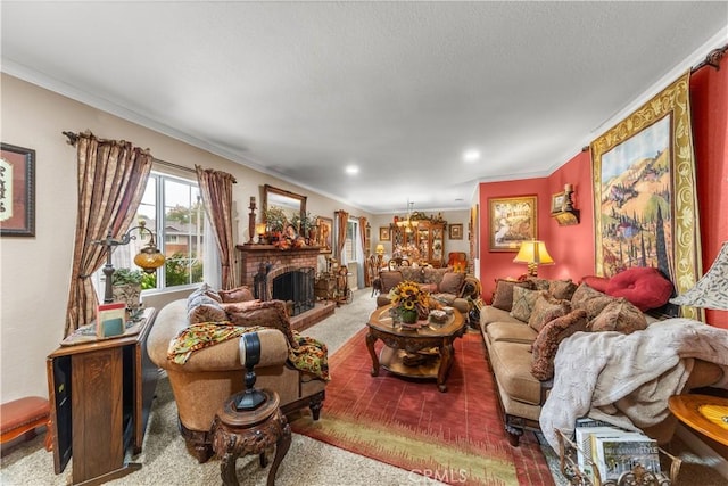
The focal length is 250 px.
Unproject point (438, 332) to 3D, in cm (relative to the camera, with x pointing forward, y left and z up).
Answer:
(240, -72, -87)

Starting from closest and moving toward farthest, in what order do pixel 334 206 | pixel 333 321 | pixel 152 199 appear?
1. pixel 152 199
2. pixel 333 321
3. pixel 334 206

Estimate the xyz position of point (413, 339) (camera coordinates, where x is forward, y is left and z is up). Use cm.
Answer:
(237, -47, -92)

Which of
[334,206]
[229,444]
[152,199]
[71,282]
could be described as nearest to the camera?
[229,444]

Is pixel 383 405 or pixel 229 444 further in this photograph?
pixel 383 405

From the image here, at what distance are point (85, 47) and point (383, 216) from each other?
25.2ft

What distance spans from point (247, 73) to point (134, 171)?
1.52 m

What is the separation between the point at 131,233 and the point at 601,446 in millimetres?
3906

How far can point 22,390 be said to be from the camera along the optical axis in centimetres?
182

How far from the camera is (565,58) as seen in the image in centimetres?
167

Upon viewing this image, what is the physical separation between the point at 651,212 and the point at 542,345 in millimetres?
1444

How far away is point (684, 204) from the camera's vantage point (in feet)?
5.56

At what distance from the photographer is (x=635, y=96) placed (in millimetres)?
2102

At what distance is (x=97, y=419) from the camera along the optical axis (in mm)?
1420

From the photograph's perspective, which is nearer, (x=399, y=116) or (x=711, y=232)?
(x=711, y=232)

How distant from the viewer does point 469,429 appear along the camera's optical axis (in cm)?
185

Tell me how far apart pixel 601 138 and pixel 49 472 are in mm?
5159

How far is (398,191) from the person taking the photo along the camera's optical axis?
5.86 m

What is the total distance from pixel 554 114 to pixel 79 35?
12.1ft

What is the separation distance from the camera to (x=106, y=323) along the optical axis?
1521mm

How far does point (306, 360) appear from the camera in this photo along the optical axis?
75.1 inches

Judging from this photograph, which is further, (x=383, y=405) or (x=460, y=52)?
(x=383, y=405)

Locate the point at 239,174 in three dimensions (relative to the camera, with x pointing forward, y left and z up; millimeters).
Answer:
(3635, 1820, 997)
